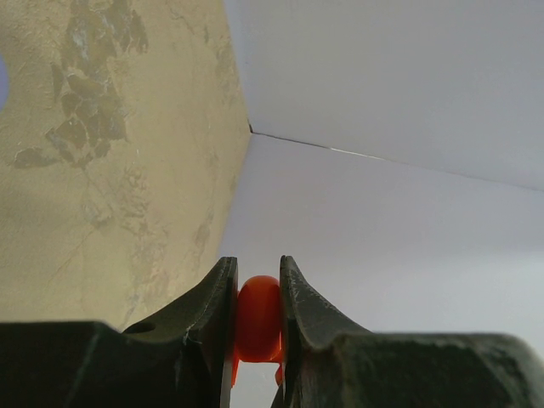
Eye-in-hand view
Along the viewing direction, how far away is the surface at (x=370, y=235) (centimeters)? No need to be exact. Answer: Depth: 80 cm.
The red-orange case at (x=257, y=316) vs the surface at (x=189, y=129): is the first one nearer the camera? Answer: Yes.
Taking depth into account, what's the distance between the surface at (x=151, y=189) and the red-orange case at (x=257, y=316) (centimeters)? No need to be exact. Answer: Looks like 30 cm.
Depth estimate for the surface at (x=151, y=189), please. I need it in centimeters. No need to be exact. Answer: Around 38 cm.
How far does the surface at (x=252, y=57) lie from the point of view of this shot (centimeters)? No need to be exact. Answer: 60 cm, roughly.
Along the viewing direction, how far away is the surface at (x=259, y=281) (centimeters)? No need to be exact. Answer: It's about 14 cm away.
